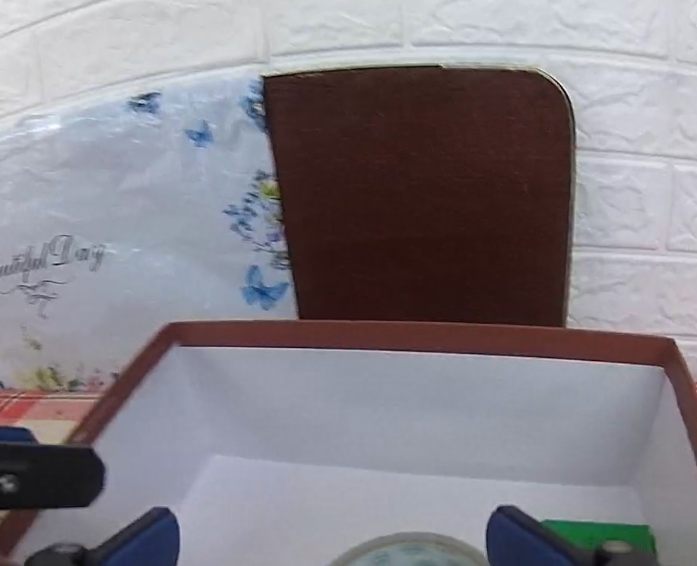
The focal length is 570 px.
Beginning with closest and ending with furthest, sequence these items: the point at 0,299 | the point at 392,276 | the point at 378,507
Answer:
1. the point at 378,507
2. the point at 392,276
3. the point at 0,299

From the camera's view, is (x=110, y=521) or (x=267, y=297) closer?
(x=110, y=521)

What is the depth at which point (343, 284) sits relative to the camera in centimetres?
41.4

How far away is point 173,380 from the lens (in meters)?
0.318

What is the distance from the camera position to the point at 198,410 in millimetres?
338

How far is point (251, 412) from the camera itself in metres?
0.332

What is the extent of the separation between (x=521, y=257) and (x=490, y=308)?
4.4cm

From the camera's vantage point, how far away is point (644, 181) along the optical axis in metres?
0.374

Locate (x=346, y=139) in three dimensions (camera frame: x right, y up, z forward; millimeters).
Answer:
(-1, 98, 378)

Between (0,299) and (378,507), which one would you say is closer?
(378,507)

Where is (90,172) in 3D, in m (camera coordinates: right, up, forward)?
(-0.199, 0.094, 0.408)

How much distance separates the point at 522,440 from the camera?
0.961ft

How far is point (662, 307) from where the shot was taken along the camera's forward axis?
406mm

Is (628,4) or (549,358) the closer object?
(549,358)

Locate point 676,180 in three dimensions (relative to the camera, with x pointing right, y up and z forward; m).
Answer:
(0.242, 0.086, 0.369)

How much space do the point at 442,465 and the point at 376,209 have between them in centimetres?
17.8

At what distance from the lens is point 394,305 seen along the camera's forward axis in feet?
1.357

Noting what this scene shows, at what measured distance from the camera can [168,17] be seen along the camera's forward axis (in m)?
0.378

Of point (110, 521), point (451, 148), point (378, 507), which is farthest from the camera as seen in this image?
point (451, 148)

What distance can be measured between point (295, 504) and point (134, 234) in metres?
0.243

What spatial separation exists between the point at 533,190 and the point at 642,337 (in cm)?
14.9

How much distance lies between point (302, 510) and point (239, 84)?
0.285 m

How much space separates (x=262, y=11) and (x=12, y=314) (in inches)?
13.58
